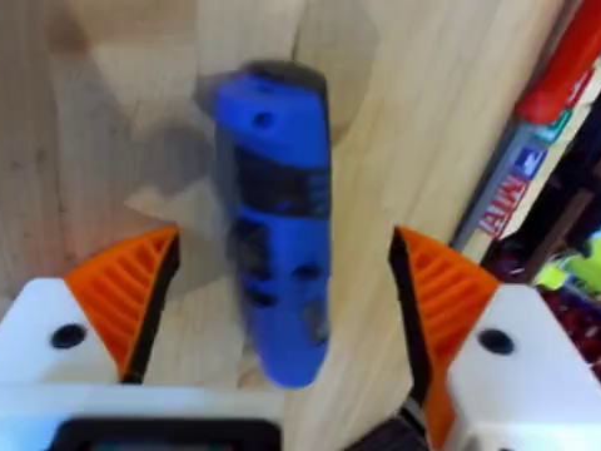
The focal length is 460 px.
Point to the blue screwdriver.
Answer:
(274, 219)

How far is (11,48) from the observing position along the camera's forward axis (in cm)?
12.0

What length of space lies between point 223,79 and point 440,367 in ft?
0.405

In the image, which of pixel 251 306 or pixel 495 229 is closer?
pixel 251 306

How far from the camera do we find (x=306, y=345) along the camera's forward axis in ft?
0.815

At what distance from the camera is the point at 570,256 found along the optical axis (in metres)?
1.303

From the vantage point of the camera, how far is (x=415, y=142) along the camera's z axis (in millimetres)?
283

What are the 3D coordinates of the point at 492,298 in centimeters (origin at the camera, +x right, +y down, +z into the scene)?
(6.5, 2.5, 16.0)

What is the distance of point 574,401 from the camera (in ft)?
0.413

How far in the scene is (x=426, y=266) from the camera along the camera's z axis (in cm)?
17.2

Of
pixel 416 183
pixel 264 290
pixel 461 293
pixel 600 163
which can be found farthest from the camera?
pixel 600 163

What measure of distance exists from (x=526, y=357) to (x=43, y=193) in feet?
0.526

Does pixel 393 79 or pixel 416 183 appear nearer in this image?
pixel 393 79

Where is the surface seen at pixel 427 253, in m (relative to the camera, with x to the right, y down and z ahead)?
(0.047, 0.010, 0.175)

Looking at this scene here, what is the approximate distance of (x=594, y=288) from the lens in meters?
1.375

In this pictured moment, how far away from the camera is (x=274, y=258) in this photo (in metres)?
0.201

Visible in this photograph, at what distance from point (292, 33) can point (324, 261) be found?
102mm

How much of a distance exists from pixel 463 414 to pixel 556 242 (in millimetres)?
1252
